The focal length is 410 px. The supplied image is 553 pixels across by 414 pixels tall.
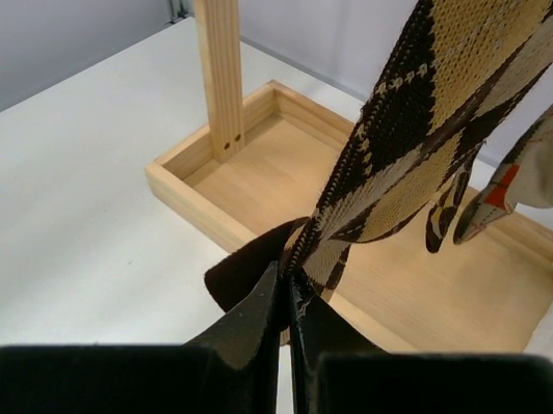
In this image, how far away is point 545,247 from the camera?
0.44m

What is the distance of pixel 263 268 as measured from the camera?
0.500ft

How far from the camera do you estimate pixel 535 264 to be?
46.5 centimetres

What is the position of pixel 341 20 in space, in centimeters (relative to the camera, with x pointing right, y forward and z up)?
(10.1, 63.2, 29.1)

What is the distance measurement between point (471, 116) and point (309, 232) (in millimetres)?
70

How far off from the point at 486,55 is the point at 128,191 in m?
0.49

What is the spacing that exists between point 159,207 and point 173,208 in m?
0.02

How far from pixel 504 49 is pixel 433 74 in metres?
0.03

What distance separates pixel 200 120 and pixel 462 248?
408 millimetres

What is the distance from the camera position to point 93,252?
1.554 ft

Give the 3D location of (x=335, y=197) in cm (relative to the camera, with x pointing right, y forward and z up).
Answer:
(1.6, 11.2, 0.3)

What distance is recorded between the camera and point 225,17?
41.6cm

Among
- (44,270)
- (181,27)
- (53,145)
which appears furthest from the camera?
(181,27)

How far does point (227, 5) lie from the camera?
410mm

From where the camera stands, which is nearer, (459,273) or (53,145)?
(459,273)

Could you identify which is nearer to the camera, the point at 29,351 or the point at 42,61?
the point at 29,351

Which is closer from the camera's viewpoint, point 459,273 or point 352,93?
point 459,273

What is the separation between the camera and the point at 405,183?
0.469 ft

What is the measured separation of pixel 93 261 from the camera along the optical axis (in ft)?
1.53

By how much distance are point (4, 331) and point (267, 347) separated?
1.454 feet

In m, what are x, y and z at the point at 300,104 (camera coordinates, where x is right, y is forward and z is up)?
(0.035, 0.575, 0.144)

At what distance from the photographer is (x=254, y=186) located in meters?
0.54

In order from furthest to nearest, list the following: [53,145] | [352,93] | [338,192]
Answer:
[352,93] → [53,145] → [338,192]
